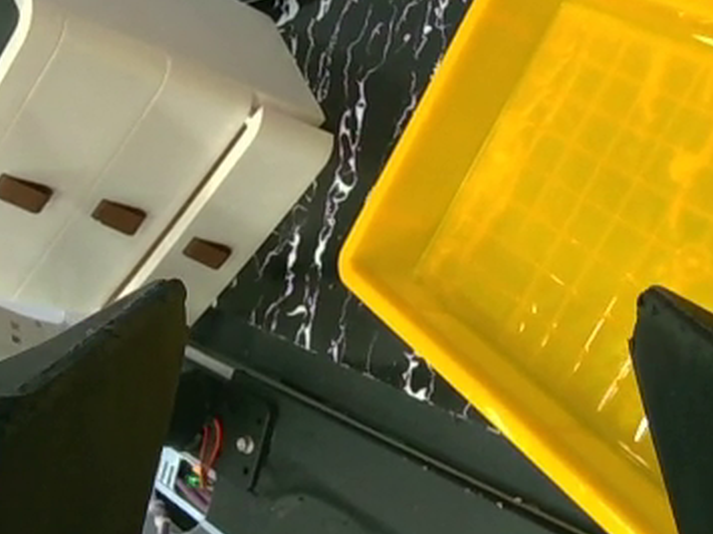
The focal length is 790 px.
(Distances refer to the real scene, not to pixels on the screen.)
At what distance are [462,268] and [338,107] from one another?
0.207 metres

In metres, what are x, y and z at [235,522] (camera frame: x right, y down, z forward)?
(-0.094, 0.200, 0.647)

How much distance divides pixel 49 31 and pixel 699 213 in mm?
409

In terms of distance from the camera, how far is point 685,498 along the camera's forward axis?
11.9cm

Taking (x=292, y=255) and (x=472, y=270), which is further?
(x=292, y=255)

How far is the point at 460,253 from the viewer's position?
530 millimetres

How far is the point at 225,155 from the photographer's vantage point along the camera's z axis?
626 mm

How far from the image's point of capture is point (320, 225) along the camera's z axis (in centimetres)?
64.5

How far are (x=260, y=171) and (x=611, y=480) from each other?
363 mm

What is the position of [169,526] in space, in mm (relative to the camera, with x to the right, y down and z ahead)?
(-159, 222, 709)

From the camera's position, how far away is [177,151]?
0.606 meters

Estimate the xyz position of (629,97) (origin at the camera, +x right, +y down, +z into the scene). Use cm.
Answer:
(16.5, -10.2, 45.7)

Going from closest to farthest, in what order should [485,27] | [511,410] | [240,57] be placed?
[511,410], [485,27], [240,57]

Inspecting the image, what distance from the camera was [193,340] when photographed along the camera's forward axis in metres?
0.744

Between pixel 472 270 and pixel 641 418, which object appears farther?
pixel 472 270

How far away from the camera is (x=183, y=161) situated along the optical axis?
2.018 feet

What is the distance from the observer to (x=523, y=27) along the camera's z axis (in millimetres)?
497

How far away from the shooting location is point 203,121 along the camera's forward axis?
0.594 m

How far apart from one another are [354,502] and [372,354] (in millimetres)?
102

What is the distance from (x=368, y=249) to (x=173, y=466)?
32.0cm

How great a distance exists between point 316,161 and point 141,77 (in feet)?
0.524

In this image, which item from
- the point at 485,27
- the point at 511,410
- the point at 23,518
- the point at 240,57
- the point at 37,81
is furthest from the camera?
the point at 240,57
